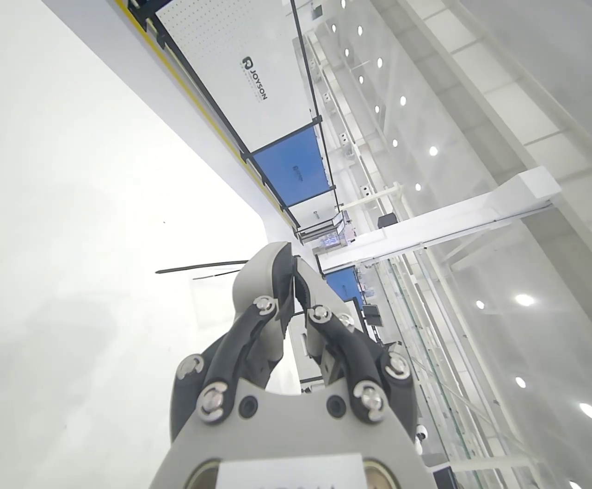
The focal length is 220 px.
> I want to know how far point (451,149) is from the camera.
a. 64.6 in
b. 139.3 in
b. 139.3 in
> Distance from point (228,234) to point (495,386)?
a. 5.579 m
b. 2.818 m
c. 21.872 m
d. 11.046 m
a. 5.579 m
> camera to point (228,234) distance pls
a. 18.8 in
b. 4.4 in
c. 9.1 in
a. 18.8 in
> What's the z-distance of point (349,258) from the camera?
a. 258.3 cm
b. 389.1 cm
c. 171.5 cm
b. 389.1 cm
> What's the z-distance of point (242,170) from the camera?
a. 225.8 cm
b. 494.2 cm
a. 225.8 cm
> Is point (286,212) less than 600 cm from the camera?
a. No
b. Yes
b. Yes
